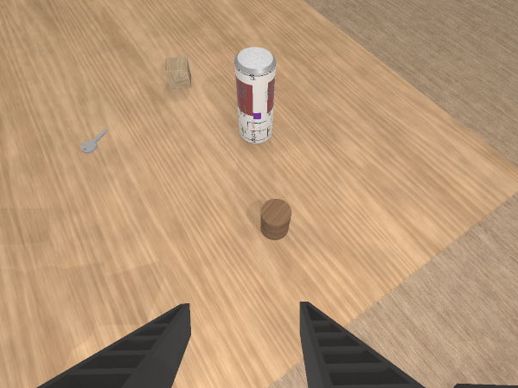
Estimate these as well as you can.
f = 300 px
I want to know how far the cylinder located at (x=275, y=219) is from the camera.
36.4 centimeters.

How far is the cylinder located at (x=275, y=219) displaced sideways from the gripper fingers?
Right: 1.8 centimeters.

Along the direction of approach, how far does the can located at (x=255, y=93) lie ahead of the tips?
29.5 centimeters.

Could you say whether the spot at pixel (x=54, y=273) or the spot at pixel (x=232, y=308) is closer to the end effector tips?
The spot at pixel (x=232, y=308).

